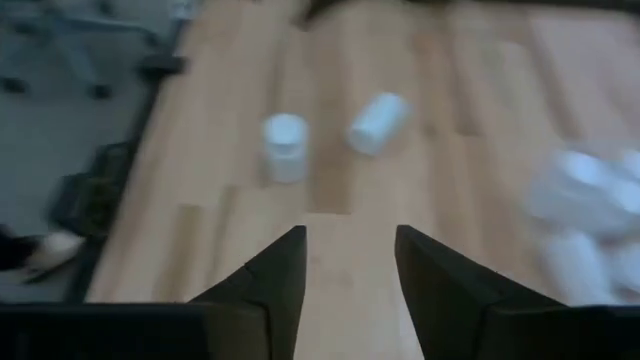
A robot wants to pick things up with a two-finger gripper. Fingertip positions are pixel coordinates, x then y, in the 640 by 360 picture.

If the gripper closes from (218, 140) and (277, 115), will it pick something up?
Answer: No

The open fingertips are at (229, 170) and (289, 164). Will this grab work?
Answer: No

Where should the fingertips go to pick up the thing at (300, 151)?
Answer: [[257, 151], [314, 148]]

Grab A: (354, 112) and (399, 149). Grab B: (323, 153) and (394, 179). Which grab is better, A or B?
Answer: A

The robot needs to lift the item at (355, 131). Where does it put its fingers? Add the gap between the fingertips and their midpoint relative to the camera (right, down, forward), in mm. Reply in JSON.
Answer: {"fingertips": [[355, 118], [396, 141]], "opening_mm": 56, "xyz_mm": [64, -61, 379]}

